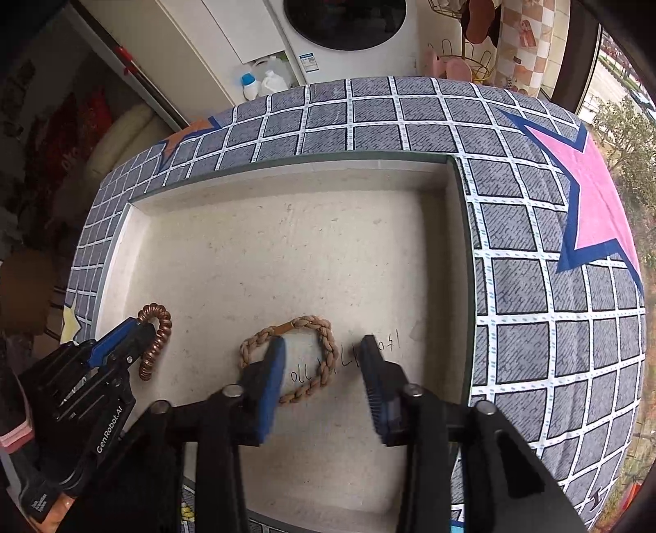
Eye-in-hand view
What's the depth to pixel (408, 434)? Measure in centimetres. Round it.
6 cm

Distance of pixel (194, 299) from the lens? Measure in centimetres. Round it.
17 cm

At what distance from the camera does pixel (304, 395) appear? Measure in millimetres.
129 mm

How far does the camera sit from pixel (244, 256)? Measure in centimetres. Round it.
17 cm

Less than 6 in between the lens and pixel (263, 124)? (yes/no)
no

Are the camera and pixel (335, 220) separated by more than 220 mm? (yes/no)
no

